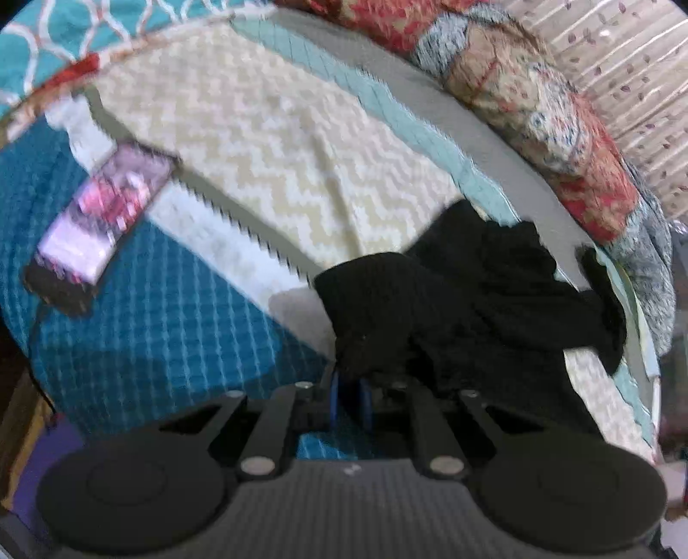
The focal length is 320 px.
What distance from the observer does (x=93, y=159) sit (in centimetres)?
17.2

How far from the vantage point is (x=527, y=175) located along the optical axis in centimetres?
52.2

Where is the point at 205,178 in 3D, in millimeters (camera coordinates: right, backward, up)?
(-110, -212, 89)

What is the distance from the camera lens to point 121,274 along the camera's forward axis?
0.16m

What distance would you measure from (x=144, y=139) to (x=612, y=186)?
80.4 cm

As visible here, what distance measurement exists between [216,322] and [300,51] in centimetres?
39.9

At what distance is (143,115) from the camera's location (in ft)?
0.68

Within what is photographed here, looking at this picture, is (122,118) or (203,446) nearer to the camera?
(203,446)

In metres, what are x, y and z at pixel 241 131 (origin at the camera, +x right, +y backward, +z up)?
(-0.098, -0.244, 0.146)

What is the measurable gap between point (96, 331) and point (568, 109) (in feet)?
2.74

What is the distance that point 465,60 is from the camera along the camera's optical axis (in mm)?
430

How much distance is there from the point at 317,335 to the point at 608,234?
740 mm

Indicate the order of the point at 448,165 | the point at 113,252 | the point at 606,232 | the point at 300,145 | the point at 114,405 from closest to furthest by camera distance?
the point at 114,405 < the point at 113,252 < the point at 300,145 < the point at 448,165 < the point at 606,232

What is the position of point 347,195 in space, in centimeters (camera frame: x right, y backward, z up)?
(-0.5, -26.5, 8.6)

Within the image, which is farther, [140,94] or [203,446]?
[140,94]

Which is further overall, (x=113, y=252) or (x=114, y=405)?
(x=113, y=252)

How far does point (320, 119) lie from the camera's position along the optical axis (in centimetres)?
29.5

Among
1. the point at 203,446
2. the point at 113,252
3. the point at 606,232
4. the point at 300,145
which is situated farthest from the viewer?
the point at 606,232

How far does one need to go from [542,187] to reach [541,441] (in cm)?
64.1

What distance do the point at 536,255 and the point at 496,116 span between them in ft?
1.15

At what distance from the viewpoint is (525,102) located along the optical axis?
452 mm

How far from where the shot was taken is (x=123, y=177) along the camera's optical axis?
18.1 centimetres

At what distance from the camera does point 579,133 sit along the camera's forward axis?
47.3 centimetres
